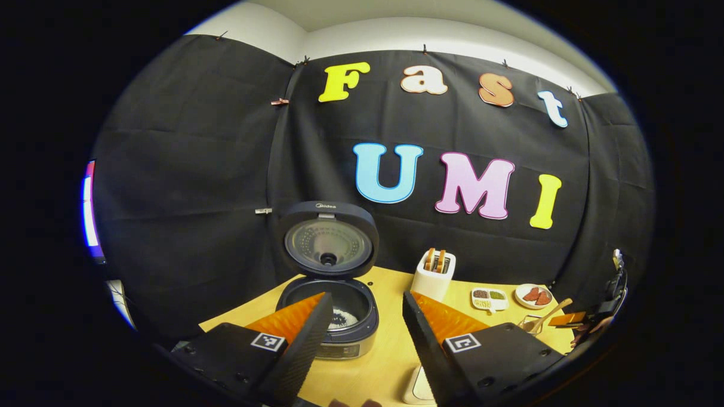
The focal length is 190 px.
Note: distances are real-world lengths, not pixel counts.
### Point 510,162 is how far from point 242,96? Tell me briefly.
Best guess: 1.430 m.

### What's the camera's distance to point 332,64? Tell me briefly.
0.924 m, roughly.

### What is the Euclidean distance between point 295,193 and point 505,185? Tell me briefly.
About 1.111 m, straight-line.

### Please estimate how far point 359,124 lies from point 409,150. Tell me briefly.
I get 0.306 m.

